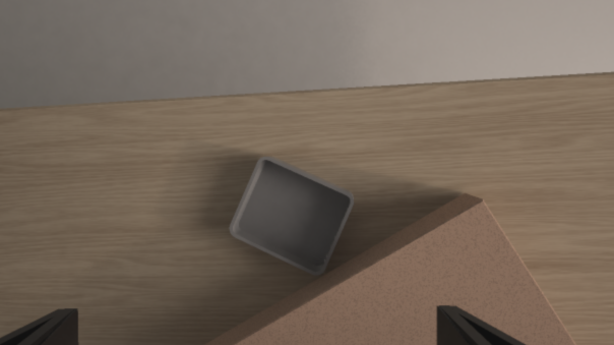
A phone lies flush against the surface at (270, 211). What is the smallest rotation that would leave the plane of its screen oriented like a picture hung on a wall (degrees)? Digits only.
90
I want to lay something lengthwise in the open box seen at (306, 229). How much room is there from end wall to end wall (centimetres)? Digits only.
6.2
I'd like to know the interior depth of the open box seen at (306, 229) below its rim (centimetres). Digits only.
1.7
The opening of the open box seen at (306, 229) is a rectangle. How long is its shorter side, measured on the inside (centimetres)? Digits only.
5.2
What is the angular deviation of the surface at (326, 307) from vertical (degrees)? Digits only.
90
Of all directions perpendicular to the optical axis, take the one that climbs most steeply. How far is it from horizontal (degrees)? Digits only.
6
